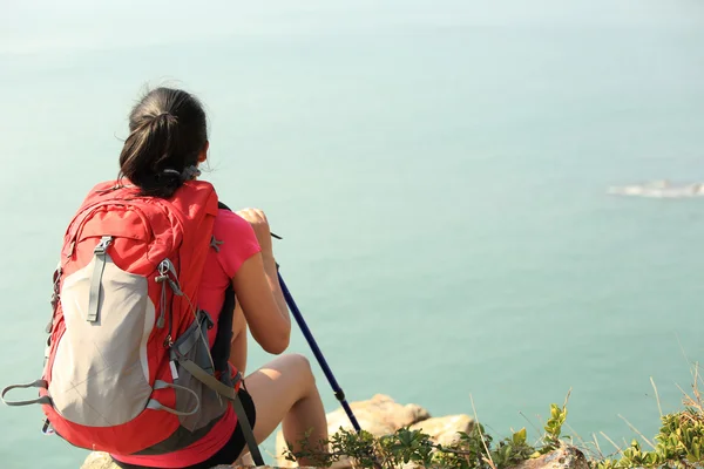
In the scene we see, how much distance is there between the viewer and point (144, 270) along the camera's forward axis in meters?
1.48

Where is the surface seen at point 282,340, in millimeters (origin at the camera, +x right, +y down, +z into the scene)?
(-139, 211, 1717)

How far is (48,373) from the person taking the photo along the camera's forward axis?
1505mm

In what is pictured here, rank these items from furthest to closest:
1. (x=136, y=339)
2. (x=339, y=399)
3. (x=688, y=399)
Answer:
(x=339, y=399)
(x=688, y=399)
(x=136, y=339)

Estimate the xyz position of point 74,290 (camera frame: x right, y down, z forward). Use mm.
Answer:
(-478, 96, 1486)

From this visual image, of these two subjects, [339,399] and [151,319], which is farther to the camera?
[339,399]

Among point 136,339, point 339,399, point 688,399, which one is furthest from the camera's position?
point 339,399

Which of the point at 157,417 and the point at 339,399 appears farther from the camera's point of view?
the point at 339,399

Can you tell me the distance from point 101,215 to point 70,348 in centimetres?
25

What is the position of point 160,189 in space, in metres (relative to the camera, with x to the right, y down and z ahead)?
(-0.35, -0.08, 1.59)

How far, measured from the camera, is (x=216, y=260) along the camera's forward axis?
63.1 inches

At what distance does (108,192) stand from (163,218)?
17 cm

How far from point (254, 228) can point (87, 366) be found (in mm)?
522

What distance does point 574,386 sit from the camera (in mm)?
4945

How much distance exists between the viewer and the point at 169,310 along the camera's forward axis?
150 centimetres

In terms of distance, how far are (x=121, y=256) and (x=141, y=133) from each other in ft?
0.85

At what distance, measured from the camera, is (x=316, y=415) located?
199 cm

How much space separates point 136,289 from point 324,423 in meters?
0.72

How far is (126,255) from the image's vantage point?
1.49 metres

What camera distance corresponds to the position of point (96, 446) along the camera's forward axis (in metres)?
1.53

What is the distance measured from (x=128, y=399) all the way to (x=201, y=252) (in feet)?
0.93

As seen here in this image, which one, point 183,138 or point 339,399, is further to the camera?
point 339,399

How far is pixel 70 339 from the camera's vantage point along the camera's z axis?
4.79ft
